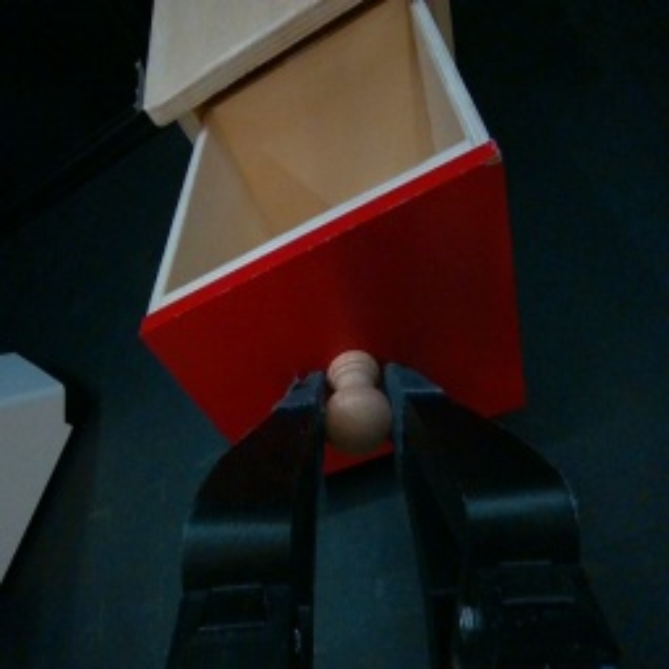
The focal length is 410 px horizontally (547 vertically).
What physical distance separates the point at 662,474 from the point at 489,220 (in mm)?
110

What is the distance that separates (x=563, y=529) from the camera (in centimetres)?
7.0

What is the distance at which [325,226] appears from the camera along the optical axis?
0.118 metres

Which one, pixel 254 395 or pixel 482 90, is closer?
pixel 254 395

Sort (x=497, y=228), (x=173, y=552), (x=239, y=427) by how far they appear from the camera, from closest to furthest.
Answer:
(x=497, y=228) < (x=239, y=427) < (x=173, y=552)

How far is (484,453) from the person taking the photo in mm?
83

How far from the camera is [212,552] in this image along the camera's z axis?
7.1cm

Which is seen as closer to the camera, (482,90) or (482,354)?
(482,354)

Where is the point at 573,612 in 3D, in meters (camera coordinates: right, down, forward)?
(0.039, 0.033, 0.065)

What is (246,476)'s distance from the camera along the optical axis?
81 millimetres

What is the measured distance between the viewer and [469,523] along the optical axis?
71mm

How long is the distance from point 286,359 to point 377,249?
0.043m

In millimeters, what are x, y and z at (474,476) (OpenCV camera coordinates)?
(26, 20, 76)

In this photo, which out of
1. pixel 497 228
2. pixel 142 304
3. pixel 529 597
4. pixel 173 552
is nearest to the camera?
pixel 529 597

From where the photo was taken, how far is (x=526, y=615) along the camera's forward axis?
2.58 inches

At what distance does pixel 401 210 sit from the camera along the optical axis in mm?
111

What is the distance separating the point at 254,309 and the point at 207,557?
0.066 m

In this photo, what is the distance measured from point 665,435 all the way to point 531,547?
0.128 m

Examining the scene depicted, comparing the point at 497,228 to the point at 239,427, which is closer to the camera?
the point at 497,228

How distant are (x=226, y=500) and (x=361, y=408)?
0.181 feet

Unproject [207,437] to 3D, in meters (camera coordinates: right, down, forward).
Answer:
(-0.076, 0.046, 0.248)

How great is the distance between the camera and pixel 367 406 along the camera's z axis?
122 mm
